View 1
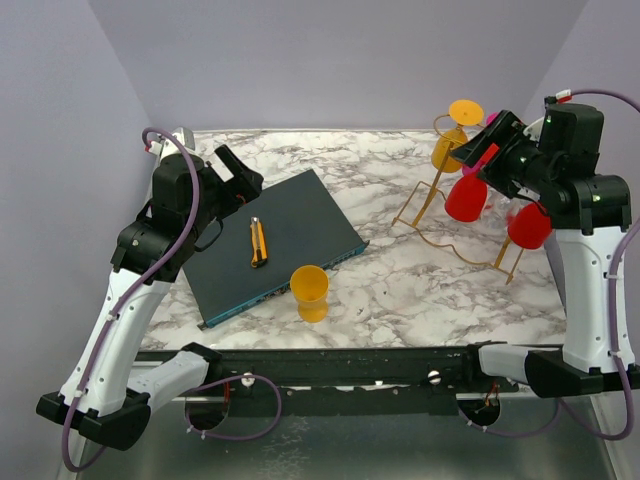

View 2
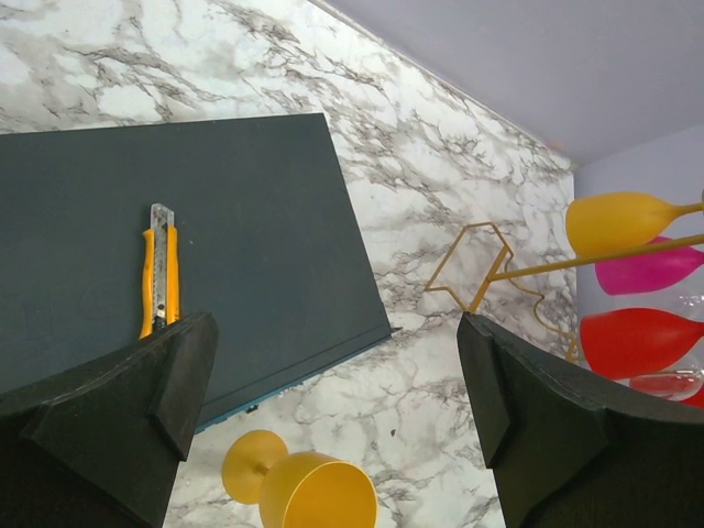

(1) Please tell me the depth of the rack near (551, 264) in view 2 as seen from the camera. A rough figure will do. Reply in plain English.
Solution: The distance from the camera to the rack near (551, 264) in view 2 comes out to 57 centimetres.
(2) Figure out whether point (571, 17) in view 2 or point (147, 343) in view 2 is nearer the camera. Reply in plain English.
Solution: Of point (147, 343) in view 2 and point (571, 17) in view 2, the one in front from the camera's view is point (147, 343) in view 2.
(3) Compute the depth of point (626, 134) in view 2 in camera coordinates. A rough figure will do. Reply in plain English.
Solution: The depth of point (626, 134) in view 2 is 85 centimetres.
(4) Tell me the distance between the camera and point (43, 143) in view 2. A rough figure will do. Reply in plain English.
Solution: The camera is separated from point (43, 143) in view 2 by 36 centimetres.
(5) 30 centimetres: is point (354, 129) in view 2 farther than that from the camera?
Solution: Yes
